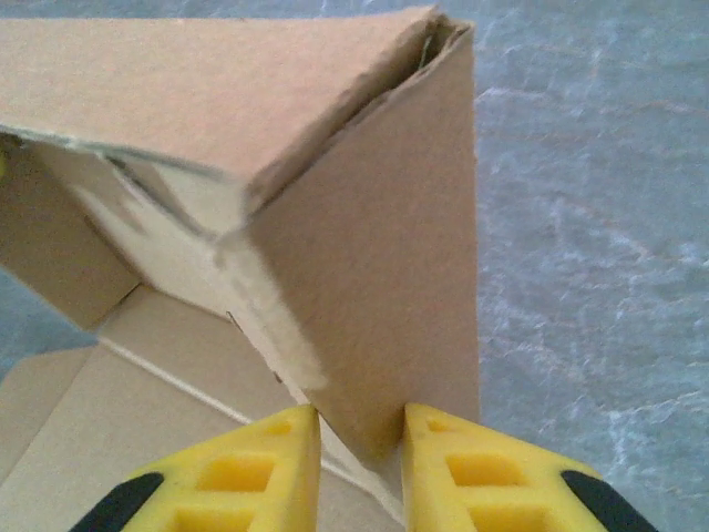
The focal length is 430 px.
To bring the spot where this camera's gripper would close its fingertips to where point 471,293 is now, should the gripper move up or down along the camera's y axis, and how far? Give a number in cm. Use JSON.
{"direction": "up", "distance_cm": 2.8}

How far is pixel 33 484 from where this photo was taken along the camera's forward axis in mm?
189

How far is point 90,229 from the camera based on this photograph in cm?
20.4

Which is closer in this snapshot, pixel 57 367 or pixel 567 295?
pixel 567 295

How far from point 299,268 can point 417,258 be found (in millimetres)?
26

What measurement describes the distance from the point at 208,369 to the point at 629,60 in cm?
27.6

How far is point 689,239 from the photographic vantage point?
0.612ft

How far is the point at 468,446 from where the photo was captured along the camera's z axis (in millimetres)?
72

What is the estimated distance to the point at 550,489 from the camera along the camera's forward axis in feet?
0.195

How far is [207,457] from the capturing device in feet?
0.227

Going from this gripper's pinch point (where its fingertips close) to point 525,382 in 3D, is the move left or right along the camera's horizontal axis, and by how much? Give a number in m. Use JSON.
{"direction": "right", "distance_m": 0.067}

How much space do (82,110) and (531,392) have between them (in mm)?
172

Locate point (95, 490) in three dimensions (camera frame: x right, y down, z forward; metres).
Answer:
(-0.112, 0.097, 0.182)

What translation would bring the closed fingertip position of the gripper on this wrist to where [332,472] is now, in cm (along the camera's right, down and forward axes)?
(-1.0, 4.1, 6.3)

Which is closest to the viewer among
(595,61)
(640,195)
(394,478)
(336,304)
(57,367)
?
(336,304)

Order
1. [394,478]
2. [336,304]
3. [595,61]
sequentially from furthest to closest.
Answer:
[595,61]
[394,478]
[336,304]

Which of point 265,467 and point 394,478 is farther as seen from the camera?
point 394,478

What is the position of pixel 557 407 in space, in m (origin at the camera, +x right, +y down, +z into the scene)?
(0.078, 0.057, 0.169)

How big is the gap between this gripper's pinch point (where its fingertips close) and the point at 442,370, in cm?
2.2

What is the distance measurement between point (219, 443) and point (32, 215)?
0.552 ft

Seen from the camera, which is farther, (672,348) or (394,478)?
(672,348)

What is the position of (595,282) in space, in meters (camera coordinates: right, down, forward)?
(0.103, 0.009, 0.187)

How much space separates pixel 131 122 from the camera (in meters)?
0.062

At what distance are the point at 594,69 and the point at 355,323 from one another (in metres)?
0.250

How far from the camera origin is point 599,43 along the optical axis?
0.250 meters

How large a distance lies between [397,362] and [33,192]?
182mm

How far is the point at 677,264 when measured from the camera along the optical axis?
0.601 ft
